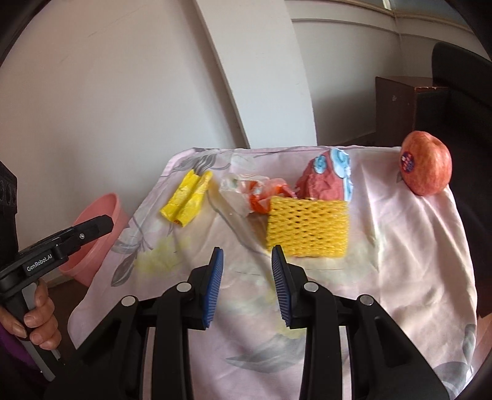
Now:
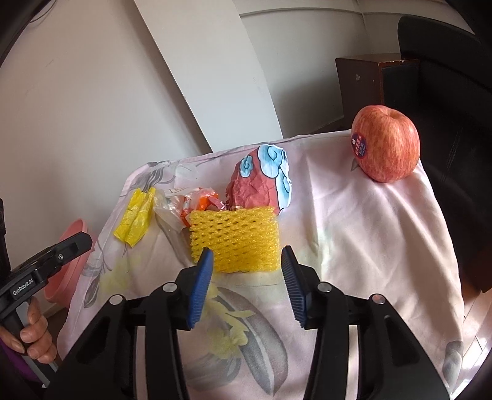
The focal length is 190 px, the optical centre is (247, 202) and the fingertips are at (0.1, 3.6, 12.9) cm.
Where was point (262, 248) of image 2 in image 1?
[335, 236]
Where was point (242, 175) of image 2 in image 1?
[316, 171]
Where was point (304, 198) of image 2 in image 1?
[362, 199]
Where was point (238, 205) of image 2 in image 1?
[312, 197]
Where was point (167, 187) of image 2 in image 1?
[223, 173]
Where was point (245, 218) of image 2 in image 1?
[324, 208]
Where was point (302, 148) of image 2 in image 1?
[358, 157]
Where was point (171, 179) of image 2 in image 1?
[225, 166]
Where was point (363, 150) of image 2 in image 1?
[411, 167]
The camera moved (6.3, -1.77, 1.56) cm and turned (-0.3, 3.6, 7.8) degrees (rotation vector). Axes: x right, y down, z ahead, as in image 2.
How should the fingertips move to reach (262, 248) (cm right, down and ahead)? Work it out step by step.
Match in image 1: (335, 236)
Lens distortion: too large to triangulate
Depth by eye ≈ 14.9 cm
Right of the camera = (x - centre x) * depth / focal length = (262 - 247) * 14.9 / 190 = 1.2 cm
Down from the camera = (y - centre y) * depth / focal length = (248 - 202) * 14.9 / 190 = 3.6 cm
From the fingertips = (right, down, depth) - fingertips = (1.2, 3.6, 14.9) - (0.1, 3.6, 12.9) = (1.1, 0.0, 2.0) cm
If I closed now, would that point be between the fingertips? no
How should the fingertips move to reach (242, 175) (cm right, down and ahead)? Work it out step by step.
Match in image 1: (316, 171)
Lens distortion: too large to triangulate
Depth by eye ≈ 18.5 cm
Right of the camera = (x - centre x) * depth / focal length = (242 - 247) * 18.5 / 190 = -0.5 cm
Down from the camera = (y - centre y) * depth / focal length = (175 - 202) * 18.5 / 190 = -2.6 cm
From the fingertips = (right, down, depth) - fingertips = (-0.5, -2.6, 18.5) - (0.1, 3.6, 12.9) = (-0.6, -6.2, 5.6) cm
If I closed now, would that point be between the fingertips? no
